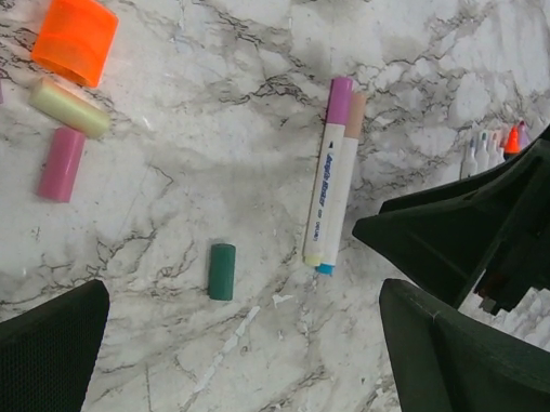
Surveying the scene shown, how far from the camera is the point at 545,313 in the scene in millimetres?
668

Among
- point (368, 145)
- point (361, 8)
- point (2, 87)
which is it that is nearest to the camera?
point (2, 87)

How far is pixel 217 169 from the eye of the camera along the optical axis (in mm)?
256

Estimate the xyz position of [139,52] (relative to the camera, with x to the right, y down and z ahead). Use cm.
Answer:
(-6.3, -7.1, 21.9)

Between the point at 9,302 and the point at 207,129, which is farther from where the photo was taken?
the point at 207,129

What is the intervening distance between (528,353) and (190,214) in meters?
0.187

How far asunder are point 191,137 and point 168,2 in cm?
6.4

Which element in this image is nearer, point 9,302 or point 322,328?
point 9,302

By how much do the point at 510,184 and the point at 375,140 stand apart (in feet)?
0.409

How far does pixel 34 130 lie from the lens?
19.2cm

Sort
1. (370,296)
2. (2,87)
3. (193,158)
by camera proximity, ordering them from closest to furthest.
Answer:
(2,87) < (193,158) < (370,296)

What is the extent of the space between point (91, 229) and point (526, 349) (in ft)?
0.595

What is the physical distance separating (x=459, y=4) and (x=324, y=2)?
17.4 cm

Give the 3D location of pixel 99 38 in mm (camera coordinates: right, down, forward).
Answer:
(-72, -68, 193)

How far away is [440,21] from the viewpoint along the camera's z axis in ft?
1.280

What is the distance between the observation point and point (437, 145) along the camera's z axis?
411 mm

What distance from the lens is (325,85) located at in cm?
30.7

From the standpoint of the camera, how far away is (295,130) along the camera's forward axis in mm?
293

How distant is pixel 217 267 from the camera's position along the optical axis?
25.5 cm

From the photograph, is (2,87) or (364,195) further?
(364,195)

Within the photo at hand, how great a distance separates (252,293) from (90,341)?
0.519ft

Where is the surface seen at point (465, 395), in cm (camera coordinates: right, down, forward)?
(3.7, 3.7, 8.9)

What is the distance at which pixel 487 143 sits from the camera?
1.531 ft
